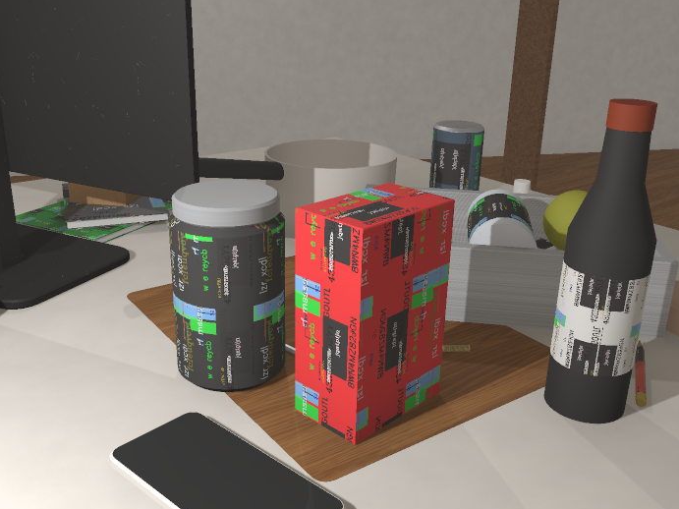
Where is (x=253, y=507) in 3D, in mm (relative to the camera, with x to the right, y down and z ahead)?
(-51, 150, 427)

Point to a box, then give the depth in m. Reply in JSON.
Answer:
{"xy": [369, 306], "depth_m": 0.468}

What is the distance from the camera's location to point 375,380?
496 mm

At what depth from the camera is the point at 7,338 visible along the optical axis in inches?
24.94

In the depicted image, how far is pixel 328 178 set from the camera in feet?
2.77

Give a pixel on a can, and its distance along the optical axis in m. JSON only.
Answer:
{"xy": [456, 155], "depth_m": 1.025}

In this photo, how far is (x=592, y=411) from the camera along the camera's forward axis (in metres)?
0.53

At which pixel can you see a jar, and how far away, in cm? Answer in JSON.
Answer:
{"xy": [228, 283], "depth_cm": 52.0}

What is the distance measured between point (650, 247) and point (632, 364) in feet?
0.31

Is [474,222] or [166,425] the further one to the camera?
[474,222]

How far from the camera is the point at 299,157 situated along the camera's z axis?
0.99 m

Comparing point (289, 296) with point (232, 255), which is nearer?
point (232, 255)

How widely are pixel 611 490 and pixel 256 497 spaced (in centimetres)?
22.6

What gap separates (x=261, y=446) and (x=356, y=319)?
0.376ft

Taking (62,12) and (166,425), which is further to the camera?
(62,12)

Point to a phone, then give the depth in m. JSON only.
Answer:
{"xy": [226, 486], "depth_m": 0.443}

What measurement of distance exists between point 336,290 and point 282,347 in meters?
0.12

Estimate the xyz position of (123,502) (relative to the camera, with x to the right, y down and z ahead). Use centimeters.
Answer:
(-13.2, 15.2, 44.0)

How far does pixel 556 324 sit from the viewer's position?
1.750 feet

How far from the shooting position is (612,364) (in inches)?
20.19

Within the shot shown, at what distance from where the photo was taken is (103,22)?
2.057 ft
